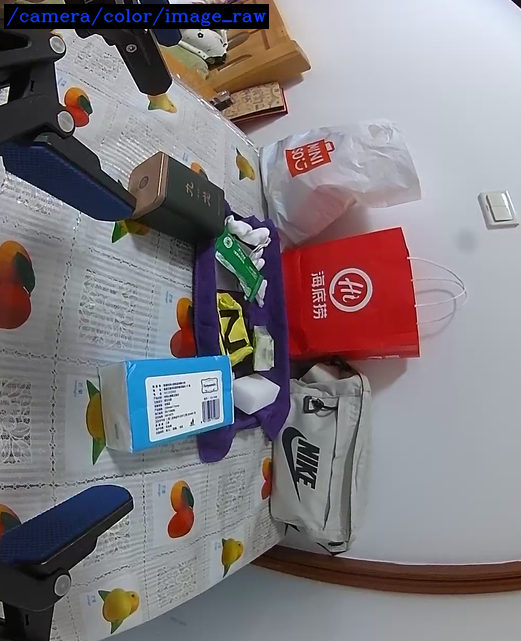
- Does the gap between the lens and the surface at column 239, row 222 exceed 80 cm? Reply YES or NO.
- NO
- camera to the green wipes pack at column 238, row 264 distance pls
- about 48.5 cm
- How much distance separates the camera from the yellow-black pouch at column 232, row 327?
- about 47.1 cm
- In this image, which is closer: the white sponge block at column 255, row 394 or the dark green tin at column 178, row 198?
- the dark green tin
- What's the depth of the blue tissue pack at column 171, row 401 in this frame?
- about 30.3 cm
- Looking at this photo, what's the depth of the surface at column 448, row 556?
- about 46.6 cm
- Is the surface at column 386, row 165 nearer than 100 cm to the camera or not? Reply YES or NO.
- YES
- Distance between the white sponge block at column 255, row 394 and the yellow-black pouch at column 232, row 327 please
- about 10.5 cm
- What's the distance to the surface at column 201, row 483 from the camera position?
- about 40.1 cm
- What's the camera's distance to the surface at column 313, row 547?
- about 62.6 cm
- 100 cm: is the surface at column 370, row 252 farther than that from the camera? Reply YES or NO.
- NO
